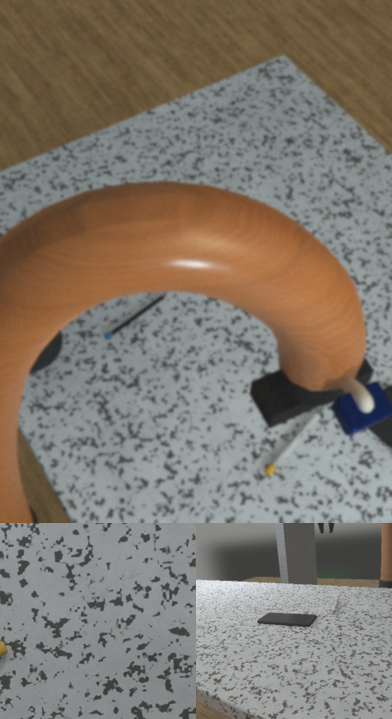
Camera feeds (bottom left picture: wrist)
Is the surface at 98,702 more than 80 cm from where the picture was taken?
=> No
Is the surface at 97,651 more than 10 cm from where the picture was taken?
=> Yes
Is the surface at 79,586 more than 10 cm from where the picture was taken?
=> Yes
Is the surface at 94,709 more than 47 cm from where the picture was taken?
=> No
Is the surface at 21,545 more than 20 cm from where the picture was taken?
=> Yes
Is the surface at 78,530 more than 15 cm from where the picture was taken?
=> Yes
